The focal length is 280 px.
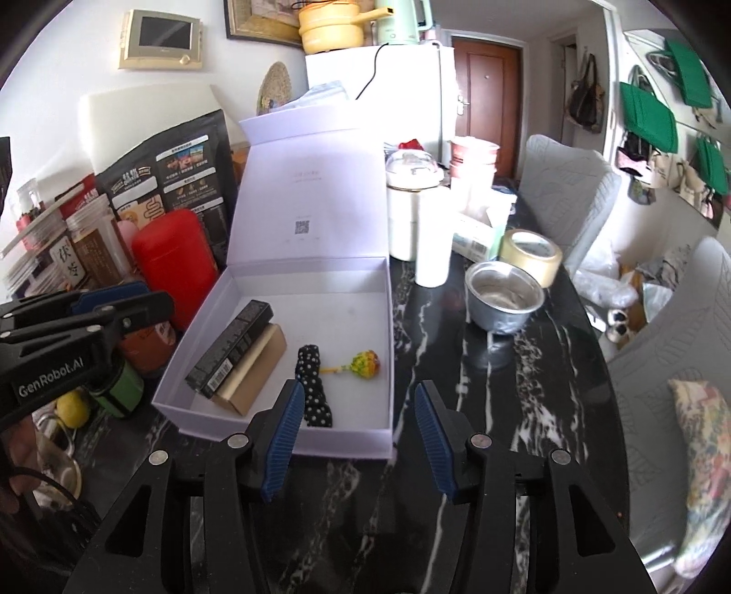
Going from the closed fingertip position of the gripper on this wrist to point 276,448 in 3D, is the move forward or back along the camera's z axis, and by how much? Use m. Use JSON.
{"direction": "back", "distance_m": 0.051}

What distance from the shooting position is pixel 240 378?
244 mm

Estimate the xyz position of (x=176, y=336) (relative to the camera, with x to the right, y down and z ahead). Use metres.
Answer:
(-0.255, 0.034, 0.333)

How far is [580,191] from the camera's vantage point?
41.1cm

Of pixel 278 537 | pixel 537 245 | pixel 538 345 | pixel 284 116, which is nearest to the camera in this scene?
pixel 278 537

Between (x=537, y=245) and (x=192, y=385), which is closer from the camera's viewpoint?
(x=192, y=385)

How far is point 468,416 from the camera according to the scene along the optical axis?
240 millimetres

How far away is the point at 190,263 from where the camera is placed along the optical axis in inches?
11.71

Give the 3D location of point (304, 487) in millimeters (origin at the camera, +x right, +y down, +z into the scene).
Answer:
(-46, 149, 203)

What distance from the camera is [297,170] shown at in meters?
0.37

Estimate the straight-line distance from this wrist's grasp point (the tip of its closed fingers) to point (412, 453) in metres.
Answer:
0.13

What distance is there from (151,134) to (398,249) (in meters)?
0.52

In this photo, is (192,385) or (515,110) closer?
(192,385)

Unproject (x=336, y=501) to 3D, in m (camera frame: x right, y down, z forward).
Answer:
(-0.019, 0.155, 0.193)

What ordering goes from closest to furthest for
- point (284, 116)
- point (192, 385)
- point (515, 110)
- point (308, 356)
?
point (192, 385)
point (308, 356)
point (284, 116)
point (515, 110)

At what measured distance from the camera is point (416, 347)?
30.8 centimetres

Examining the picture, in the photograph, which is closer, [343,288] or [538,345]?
[538,345]

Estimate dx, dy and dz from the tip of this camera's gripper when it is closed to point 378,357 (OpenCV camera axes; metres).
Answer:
(0.019, 0.013, 0.169)

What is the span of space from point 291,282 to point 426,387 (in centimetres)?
29.7

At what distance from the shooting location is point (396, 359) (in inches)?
11.75

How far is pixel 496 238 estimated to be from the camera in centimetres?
38.1

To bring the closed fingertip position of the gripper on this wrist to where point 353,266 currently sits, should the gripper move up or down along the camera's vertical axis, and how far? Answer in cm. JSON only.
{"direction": "up", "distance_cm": 9.3}

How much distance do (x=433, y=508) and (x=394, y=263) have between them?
0.34 m

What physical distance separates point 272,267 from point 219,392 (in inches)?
7.26

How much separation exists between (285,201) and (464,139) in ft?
1.06

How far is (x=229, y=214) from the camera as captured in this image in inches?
15.05

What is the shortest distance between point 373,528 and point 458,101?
12.905ft
